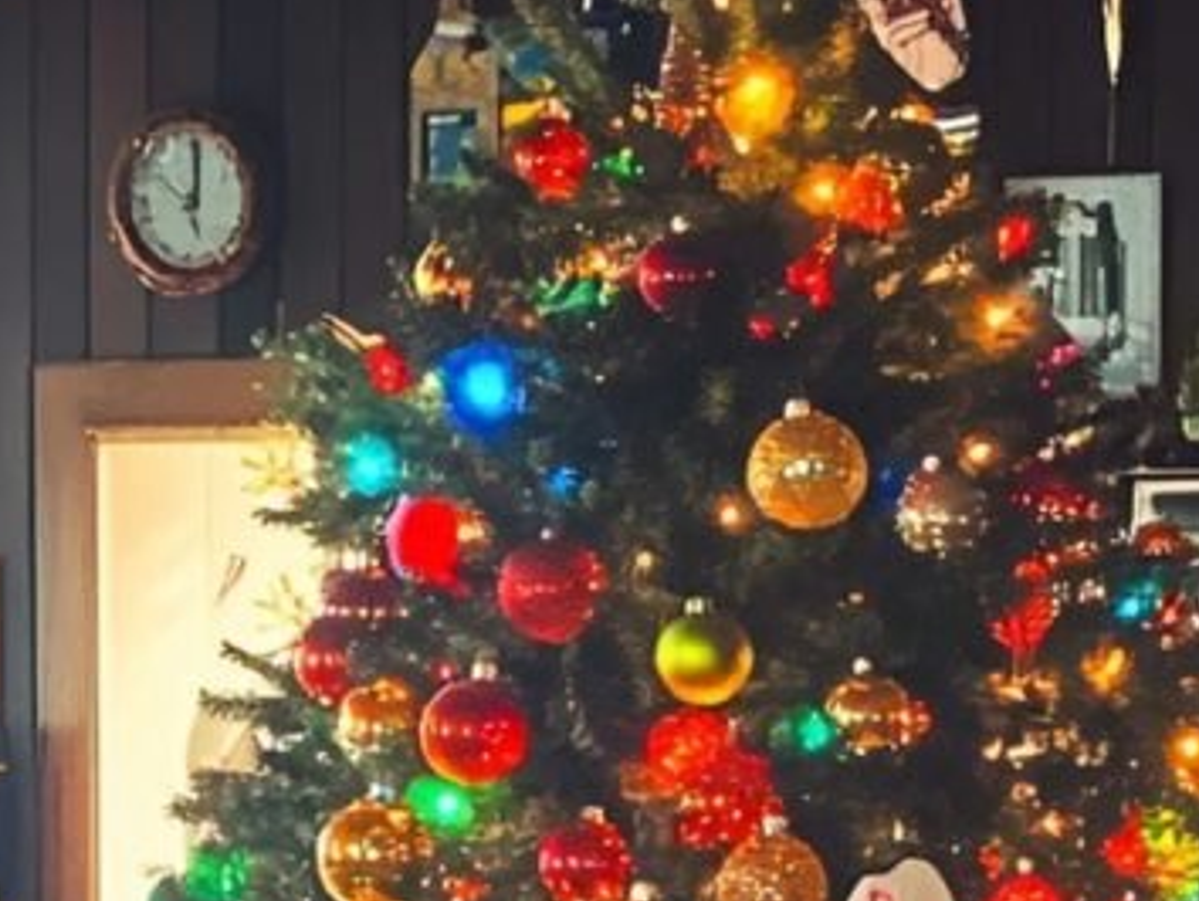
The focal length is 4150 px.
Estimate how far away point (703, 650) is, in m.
3.207
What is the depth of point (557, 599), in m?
3.234
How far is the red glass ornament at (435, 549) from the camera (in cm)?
334.4
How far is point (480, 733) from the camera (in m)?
3.229
